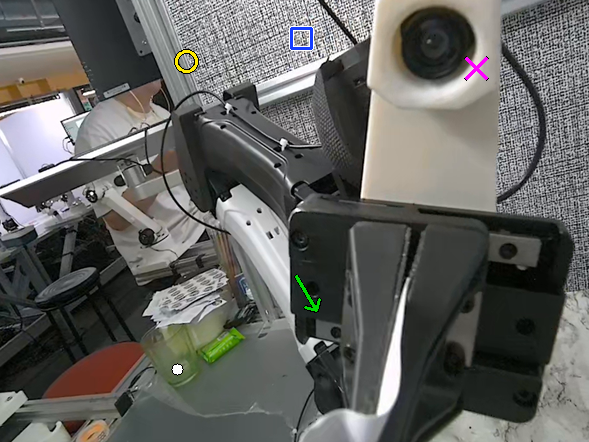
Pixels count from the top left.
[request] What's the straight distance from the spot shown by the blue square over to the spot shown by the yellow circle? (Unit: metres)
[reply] 0.212
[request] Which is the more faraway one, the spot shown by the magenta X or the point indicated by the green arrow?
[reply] point indicated by the green arrow
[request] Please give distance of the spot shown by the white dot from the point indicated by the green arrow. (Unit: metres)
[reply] 0.698
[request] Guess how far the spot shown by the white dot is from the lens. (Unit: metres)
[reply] 0.799
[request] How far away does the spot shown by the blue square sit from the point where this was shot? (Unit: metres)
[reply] 0.708
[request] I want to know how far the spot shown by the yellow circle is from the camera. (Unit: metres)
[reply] 0.782
